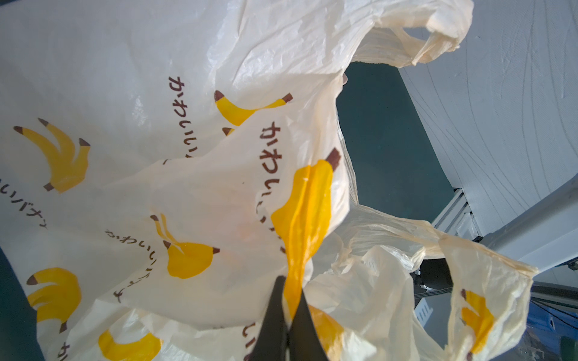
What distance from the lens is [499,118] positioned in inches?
18.39

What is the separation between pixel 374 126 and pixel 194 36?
426 millimetres

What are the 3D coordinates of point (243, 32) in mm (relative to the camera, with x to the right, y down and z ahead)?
(-27, -83, 124)

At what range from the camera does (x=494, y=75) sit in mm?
448

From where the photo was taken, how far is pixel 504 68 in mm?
432

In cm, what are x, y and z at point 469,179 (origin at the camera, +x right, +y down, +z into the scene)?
(50.5, 0.5, 55.9)

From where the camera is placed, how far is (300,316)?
0.235 ft

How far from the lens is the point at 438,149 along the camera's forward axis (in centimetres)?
56.9

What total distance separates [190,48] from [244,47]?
0.116 ft

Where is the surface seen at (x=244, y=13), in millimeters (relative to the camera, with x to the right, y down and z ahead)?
(-25, -91, 120)

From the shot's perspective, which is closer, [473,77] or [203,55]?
[203,55]

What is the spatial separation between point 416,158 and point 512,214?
28.3 centimetres

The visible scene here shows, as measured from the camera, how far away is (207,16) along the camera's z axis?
12.2cm

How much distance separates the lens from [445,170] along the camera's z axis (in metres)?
0.57

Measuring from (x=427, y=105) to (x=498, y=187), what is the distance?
26.6 centimetres

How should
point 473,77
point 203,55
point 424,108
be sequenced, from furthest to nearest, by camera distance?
point 424,108 → point 473,77 → point 203,55

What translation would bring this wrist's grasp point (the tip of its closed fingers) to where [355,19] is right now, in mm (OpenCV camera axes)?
(38, -132, 16)

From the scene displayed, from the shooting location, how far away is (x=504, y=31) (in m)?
0.41

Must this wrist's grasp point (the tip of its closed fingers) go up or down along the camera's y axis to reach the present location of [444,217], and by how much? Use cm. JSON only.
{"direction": "down", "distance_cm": 4.6}

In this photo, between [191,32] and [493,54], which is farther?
[493,54]

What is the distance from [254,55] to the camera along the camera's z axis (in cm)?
12.9

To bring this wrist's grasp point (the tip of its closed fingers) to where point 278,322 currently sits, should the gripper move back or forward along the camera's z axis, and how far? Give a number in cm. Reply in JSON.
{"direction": "back", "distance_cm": 2.5}

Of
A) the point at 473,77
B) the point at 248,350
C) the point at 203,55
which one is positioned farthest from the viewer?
the point at 473,77

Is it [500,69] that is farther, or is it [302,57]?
[500,69]

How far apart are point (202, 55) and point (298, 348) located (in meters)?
0.15

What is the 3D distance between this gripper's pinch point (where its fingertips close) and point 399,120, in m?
0.54
